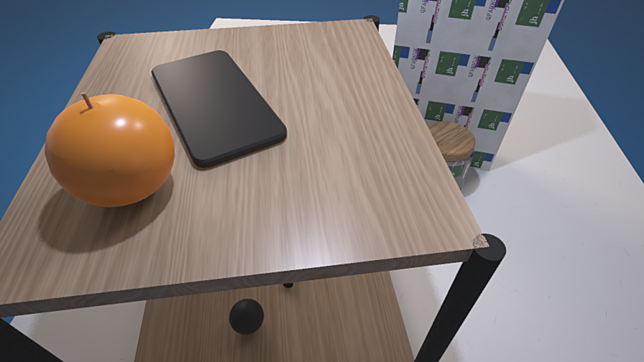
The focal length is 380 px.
Tell me the distance from the viewpoint to the point at 288,289. Round it. Say it as you would aloud. Answer: Forty-eight centimetres
Tell me the distance from the viewpoint to the point at 405,144. Round it. Say it as you would aloud. Answer: Thirty centimetres
Tell me the distance from the viewpoint to the ball near 246,317. Round it. Say it as you would aloud. Answer: Forty-two centimetres
Tell me the distance from the viewpoint to the phone near 216,108. Round it. Say it as you would aloud. Answer: Thirty-two centimetres
Tell me the distance from the viewpoint to the point at 195,138. Round it. Say it as you would aloud. Answer: Thirty centimetres
Tell me the distance from the viewpoint to the point at 614,172. Round it. Say it as you would aloud. Answer: Sixty-five centimetres
Tell me the distance from the camera to the point at 288,231. Round it. Say it as you would aloud. Answer: Twenty-four centimetres
